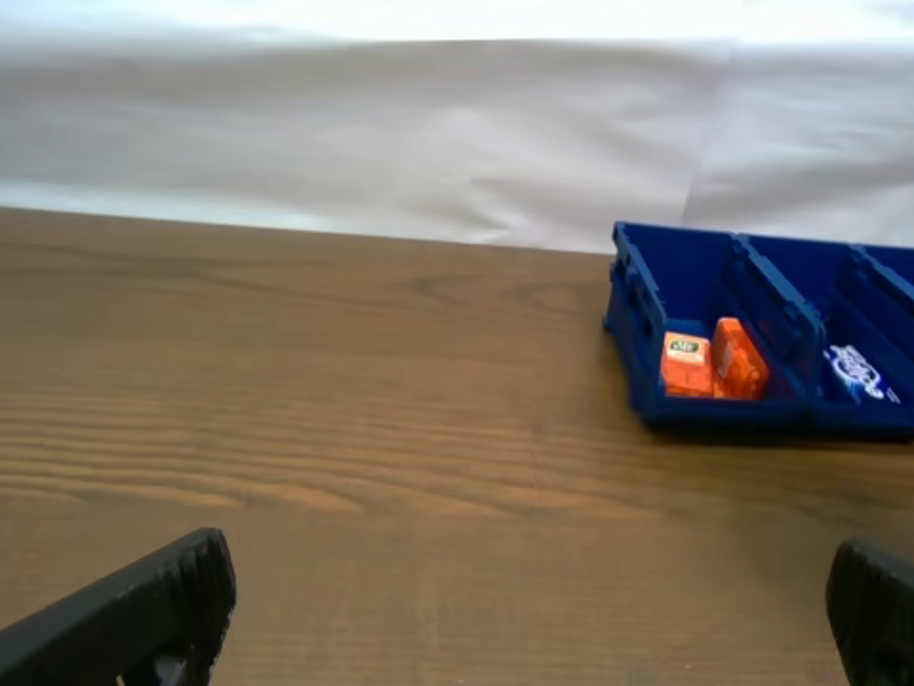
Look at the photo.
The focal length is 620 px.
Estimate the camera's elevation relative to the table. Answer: 24.7cm.
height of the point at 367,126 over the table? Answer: 10.3cm.
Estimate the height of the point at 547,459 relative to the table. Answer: 0.0cm.
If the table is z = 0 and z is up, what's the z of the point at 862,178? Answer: 10.1cm.
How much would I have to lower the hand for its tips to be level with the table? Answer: 16.6cm.
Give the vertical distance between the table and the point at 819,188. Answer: 8.8cm.
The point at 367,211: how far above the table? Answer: 2.3cm.
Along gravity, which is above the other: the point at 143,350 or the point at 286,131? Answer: The point at 286,131.
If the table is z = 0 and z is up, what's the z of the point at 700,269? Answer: 5.0cm.
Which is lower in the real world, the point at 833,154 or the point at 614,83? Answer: The point at 833,154.
